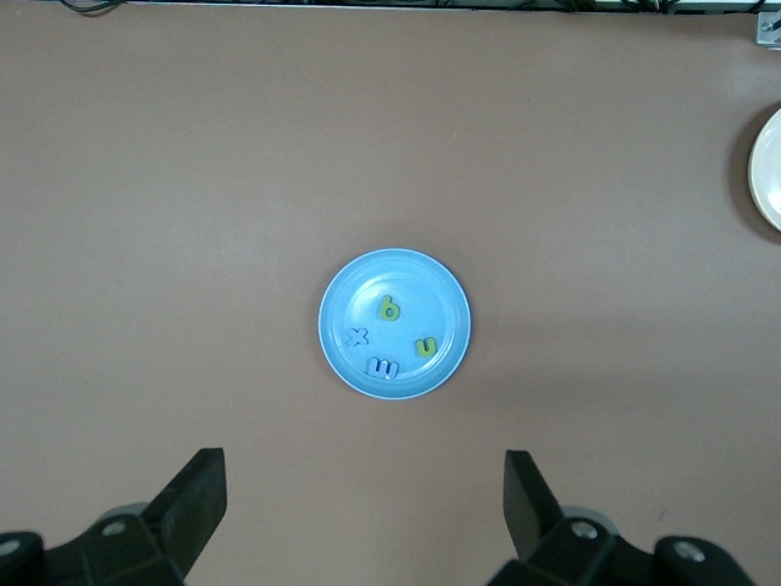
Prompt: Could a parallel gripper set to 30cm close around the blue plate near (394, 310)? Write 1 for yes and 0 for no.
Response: 1

